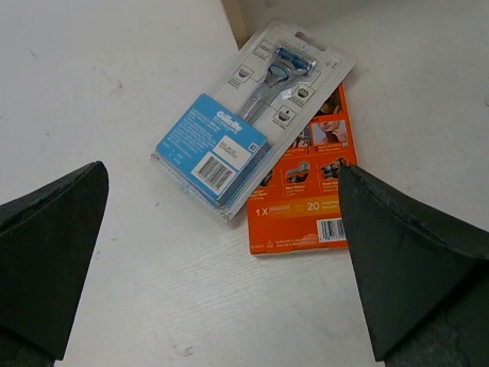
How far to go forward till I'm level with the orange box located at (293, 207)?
Approx. 8.6 cm.
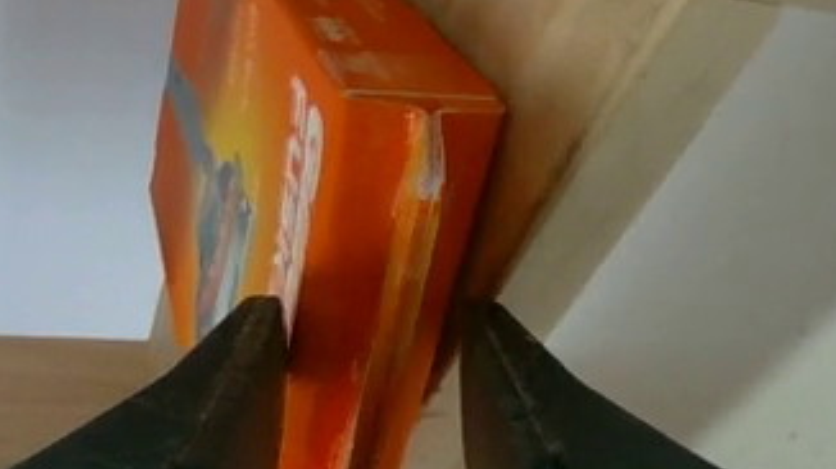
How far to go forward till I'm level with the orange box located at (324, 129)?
Approx. 1.3 cm.
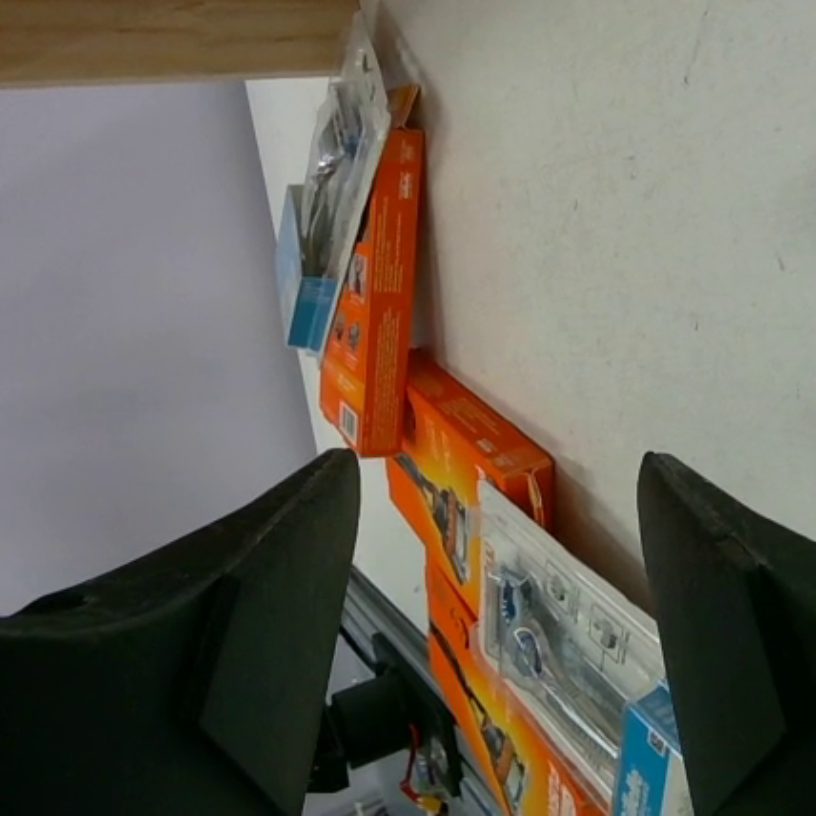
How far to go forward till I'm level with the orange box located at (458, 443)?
Approx. 11.4 cm.
